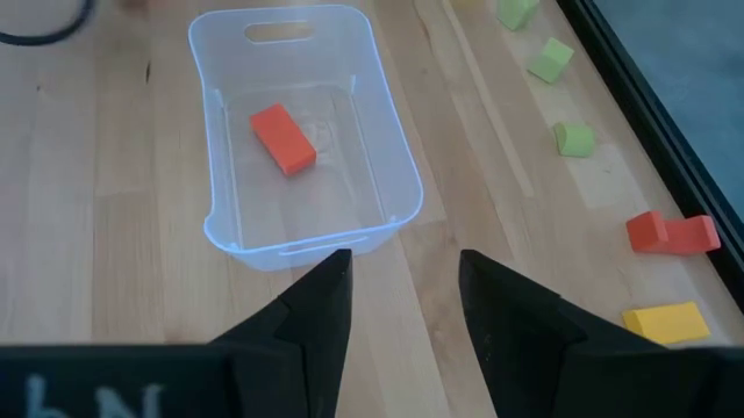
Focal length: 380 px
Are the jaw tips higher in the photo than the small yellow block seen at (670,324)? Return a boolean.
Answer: True.
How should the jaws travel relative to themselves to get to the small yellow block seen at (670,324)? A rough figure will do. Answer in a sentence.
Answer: Go 24 centimeters right, 14 centimeters down and 16 centimeters forward.
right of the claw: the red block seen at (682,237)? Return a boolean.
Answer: True
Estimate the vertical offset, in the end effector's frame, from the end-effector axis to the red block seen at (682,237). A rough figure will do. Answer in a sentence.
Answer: The gripper's vertical error to the red block seen at (682,237), expressed in its own frame, is 9 centimeters down.
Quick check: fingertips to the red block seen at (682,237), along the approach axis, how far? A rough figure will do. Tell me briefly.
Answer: Still 21 centimeters.
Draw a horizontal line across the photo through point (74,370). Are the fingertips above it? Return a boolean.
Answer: True.
